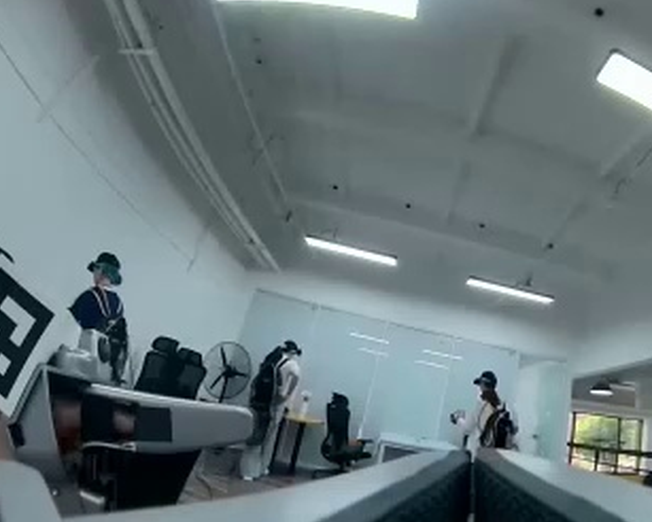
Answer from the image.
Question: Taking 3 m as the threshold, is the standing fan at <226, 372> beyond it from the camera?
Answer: Yep

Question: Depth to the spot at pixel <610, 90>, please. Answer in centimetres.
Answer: I'd estimate 176.6 cm.

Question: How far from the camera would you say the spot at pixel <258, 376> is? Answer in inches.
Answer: It's about 153.7 in away.

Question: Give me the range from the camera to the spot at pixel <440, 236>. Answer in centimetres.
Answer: Its depth is about 437.8 cm.

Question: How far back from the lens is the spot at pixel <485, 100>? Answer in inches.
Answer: It's about 98.9 in away.

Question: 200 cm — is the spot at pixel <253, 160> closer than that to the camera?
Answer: Nope

